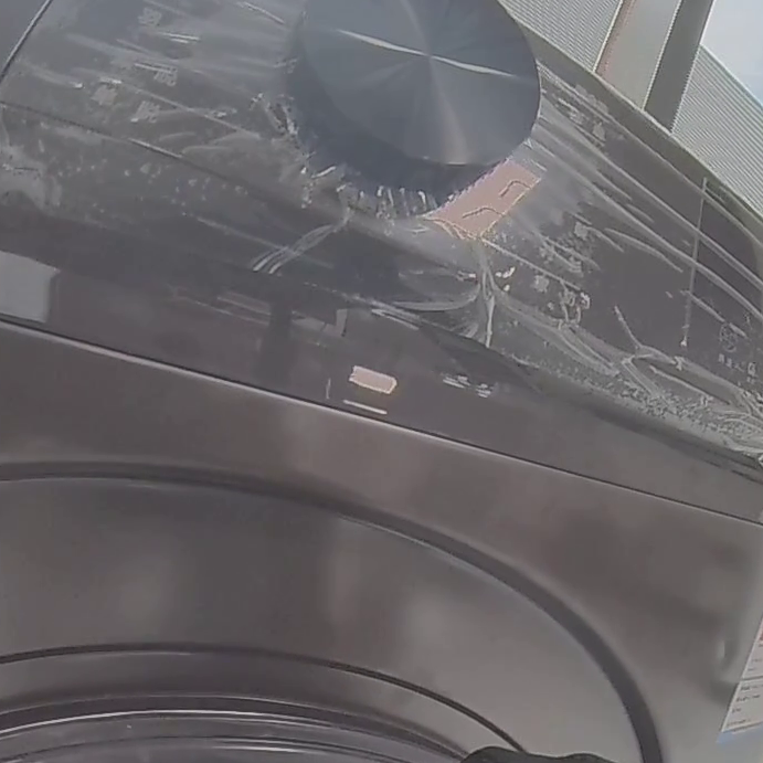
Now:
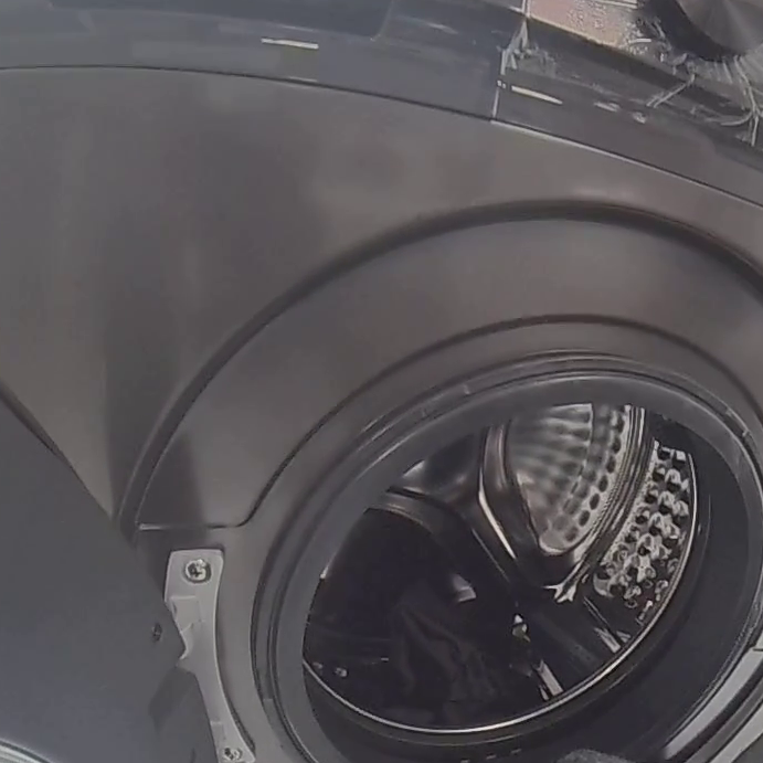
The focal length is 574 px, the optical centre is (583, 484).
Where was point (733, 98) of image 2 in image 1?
[447, 260]
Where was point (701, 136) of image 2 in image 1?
[389, 333]
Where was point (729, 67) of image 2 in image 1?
[439, 204]
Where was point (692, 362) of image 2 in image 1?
[384, 701]
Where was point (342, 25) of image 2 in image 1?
out of view
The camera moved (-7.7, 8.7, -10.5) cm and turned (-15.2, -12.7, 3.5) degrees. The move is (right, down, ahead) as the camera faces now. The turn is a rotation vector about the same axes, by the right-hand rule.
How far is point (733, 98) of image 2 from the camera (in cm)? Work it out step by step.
In image 1: (447, 260)
Lens distortion: too large to triangulate
Depth by eye: about 22.2 cm
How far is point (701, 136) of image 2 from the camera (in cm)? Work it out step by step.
In image 1: (389, 333)
Lens distortion: too large to triangulate
Depth by eye: about 22.8 cm
